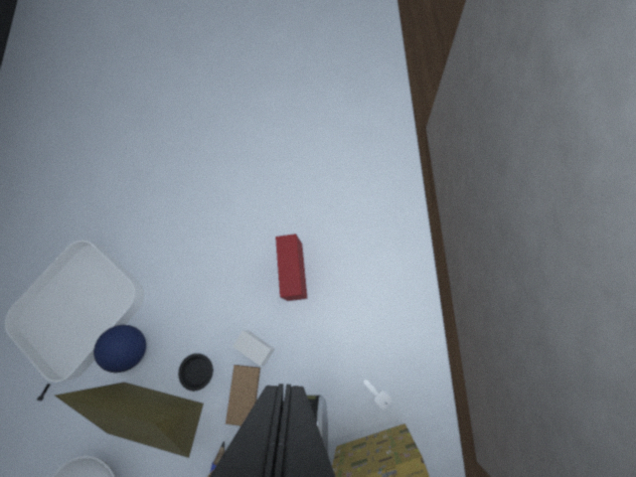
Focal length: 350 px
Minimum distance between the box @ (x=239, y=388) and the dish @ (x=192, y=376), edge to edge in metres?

approximately 0.029 meters

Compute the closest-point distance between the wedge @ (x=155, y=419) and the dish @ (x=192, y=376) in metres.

approximately 0.014 meters

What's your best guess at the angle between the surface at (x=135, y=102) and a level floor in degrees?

approximately 0 degrees

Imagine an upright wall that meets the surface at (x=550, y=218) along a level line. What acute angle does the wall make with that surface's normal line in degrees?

approximately 90 degrees

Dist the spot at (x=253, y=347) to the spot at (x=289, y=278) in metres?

approximately 0.110 meters

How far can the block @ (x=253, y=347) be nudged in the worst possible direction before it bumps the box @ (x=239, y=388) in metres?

approximately 0.006 meters

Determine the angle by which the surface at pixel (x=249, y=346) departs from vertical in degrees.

approximately 90 degrees

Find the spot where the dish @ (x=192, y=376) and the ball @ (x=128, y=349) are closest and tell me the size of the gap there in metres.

approximately 0.054 meters

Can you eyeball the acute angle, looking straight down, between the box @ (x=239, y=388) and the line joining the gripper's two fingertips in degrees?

approximately 86 degrees

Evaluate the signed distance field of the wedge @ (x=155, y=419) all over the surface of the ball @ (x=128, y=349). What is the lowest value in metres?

approximately 0.017 meters

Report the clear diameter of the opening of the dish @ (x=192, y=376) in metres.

approximately 0.043 meters

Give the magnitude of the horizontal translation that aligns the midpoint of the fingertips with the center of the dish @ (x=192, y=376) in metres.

approximately 0.216 meters

